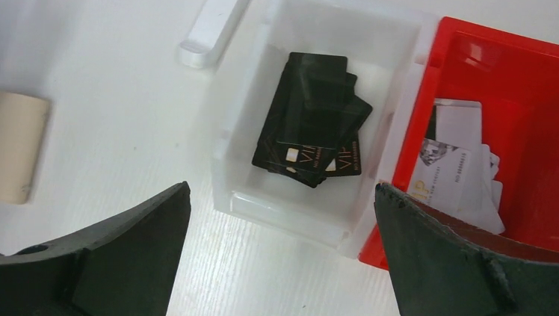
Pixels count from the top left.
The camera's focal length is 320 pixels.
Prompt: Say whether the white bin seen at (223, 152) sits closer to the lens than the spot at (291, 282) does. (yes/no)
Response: yes

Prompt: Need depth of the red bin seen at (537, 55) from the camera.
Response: 20.8 cm

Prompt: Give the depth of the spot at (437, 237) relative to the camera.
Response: 8.8 cm

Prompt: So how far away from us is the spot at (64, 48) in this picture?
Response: 33.9 cm

